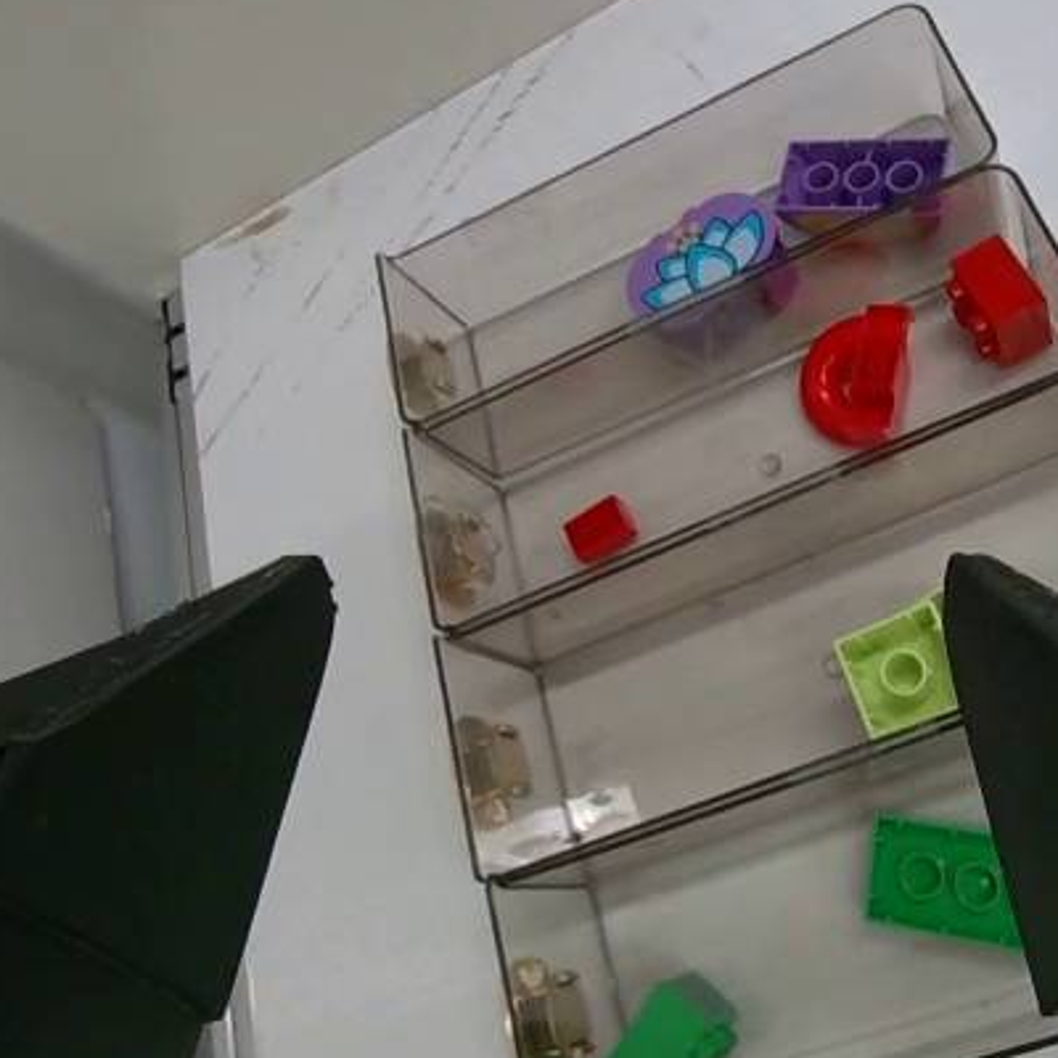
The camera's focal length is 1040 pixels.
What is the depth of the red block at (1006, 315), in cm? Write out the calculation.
True size ≈ 4.2 cm
Edges: (965, 251), (1032, 356)
Apparent size = √((1032 - 965)² + (356 - 251)²) = 125 px
Distance from the camera = focal length · true size / apparent size = 1040 · 4.2 / 125 = 34.9 cm
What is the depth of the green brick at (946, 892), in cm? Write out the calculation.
True size ≈ 3.0 cm
Edges: (939, 935), (957, 828)
Apparent size = √((957 - 939)² + (935 - 828)²) = 109 px
Distance from the camera = focal length · true size / apparent size = 1040 · 3.0 / 109 = 28.6 cm
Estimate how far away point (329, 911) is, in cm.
38.8
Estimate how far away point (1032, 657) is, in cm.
11.3
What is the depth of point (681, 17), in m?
0.482
